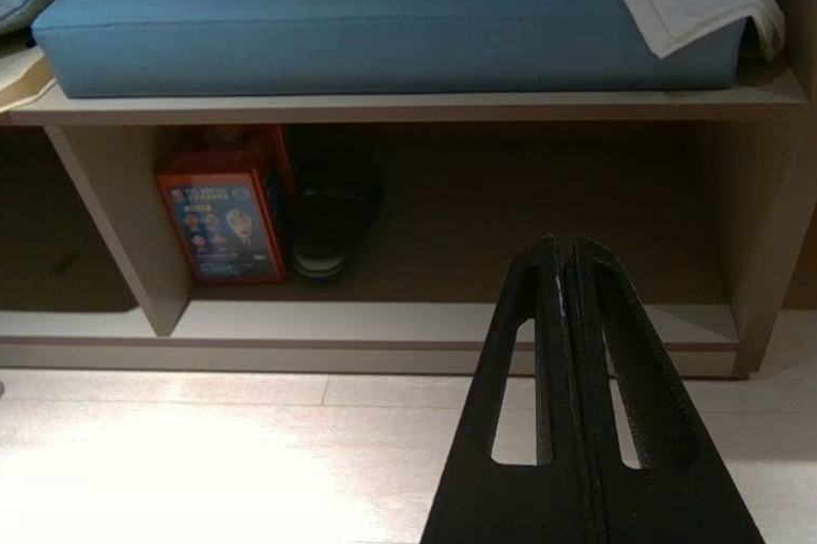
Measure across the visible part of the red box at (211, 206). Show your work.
True size ~ 16.0 cm
Edge pixels: (168, 209), (290, 203)
Size in pixels = sqrt((290 - 168)**2 + (209 - 203)**2) = 122 px
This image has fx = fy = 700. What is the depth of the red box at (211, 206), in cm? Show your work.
Depth = focal length * true size / size in pixels = 700 * 16.0 / 122 = 91.8 cm
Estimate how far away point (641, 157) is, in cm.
121.3
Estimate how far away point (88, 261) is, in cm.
108.3
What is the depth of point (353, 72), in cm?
70.8
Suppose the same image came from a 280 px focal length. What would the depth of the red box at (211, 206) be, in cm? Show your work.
Depth = focal length * true size / size in pixels = 280 * 16.0 / 122 = 36.7 cm
